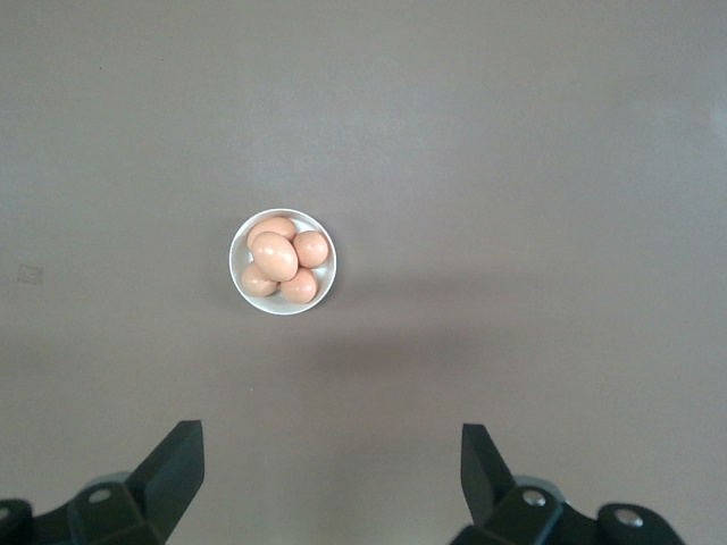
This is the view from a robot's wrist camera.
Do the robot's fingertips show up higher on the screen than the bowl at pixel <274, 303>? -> No.
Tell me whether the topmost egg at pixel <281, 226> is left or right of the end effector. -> To line up with the topmost egg at pixel <281, 226>, the gripper must shift left.
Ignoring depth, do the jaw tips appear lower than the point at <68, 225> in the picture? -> Yes.
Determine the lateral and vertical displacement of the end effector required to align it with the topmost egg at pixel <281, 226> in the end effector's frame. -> To line the gripper up with the topmost egg at pixel <281, 226> in its own frame, it should move 0.082 meters to the left and 0.074 meters up.
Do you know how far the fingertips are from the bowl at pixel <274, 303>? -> From the end effector fingertips to the bowl it is 0.353 meters.
